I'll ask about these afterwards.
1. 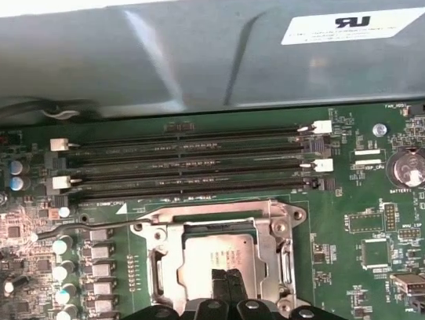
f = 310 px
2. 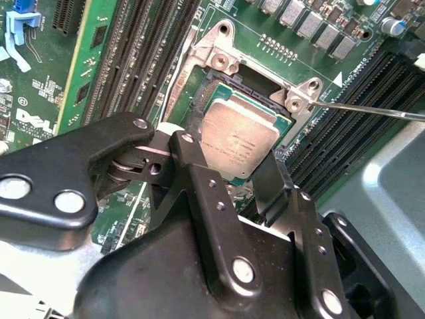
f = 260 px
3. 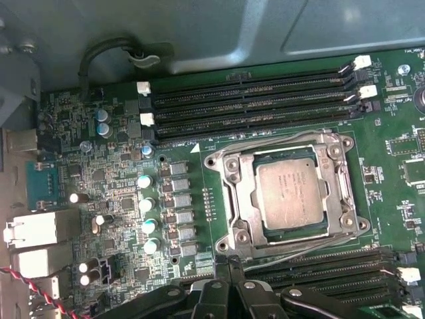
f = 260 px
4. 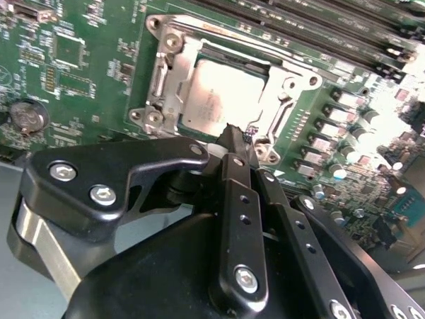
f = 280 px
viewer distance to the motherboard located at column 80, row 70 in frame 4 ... 166 millimetres
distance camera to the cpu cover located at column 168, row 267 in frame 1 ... 175 millimetres
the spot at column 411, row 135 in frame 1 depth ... 185 millimetres
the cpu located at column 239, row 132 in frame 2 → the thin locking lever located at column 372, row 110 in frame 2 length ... 62 millimetres
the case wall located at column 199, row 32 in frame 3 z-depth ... 148 millimetres
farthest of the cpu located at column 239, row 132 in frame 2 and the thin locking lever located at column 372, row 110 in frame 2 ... the cpu
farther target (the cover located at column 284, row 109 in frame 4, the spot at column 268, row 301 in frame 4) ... the cover located at column 284, row 109 in frame 4
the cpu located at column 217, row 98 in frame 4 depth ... 162 millimetres
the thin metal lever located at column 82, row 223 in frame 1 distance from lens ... 181 millimetres
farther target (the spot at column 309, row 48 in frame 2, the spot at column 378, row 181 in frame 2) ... the spot at column 378, row 181 in frame 2
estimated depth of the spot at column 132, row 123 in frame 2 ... 103 millimetres
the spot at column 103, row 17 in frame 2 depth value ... 111 millimetres
